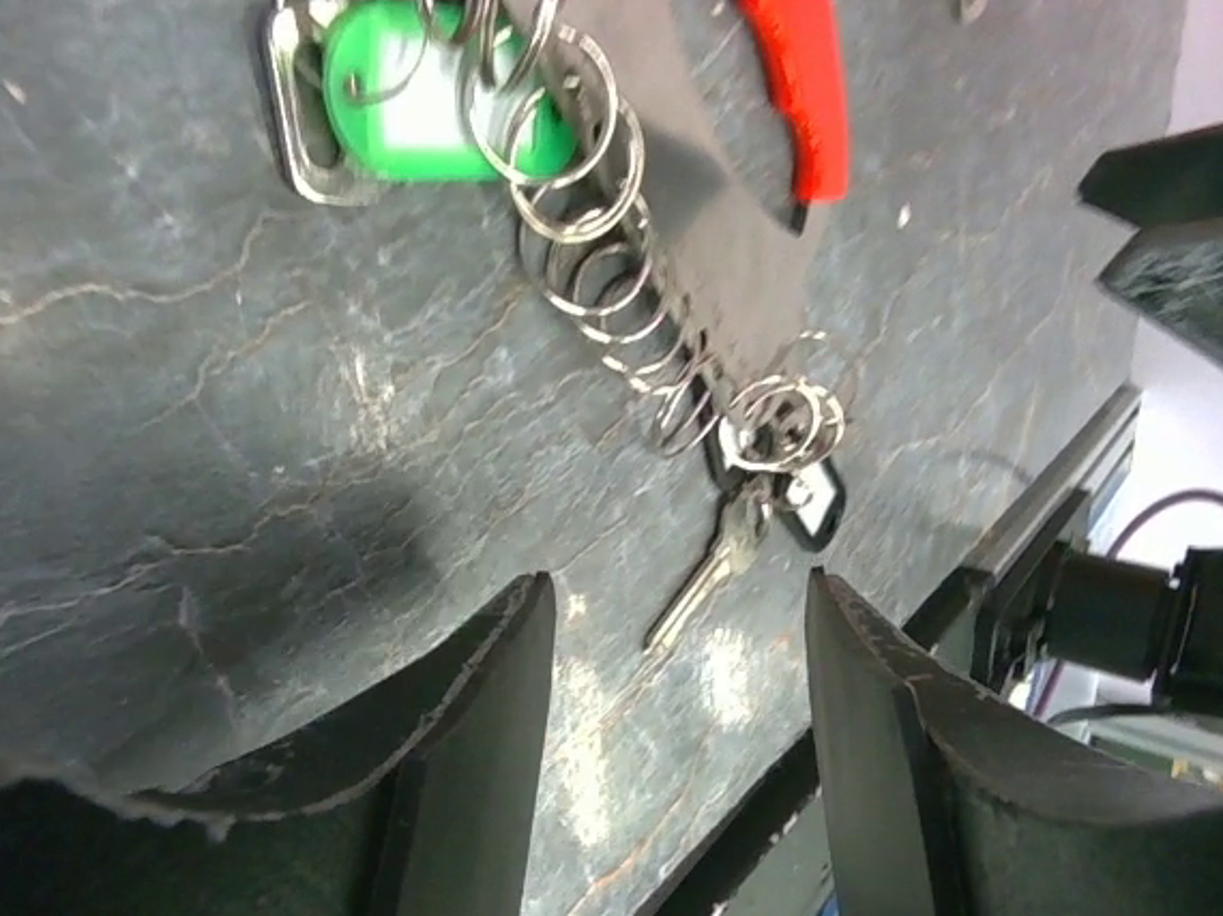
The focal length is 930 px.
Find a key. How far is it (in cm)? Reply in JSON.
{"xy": [741, 528], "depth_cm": 22.7}
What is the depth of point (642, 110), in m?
0.16
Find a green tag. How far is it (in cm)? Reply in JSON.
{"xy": [400, 131], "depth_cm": 12.1}
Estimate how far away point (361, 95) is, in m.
0.12
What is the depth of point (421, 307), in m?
0.14
